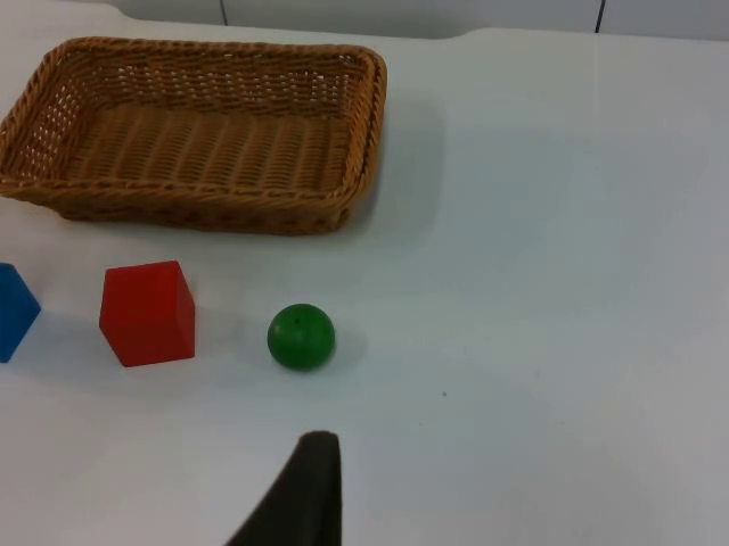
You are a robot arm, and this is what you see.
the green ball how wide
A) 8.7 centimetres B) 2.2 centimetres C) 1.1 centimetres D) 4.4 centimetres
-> D) 4.4 centimetres
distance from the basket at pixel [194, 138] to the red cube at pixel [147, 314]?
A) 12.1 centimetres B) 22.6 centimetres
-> B) 22.6 centimetres
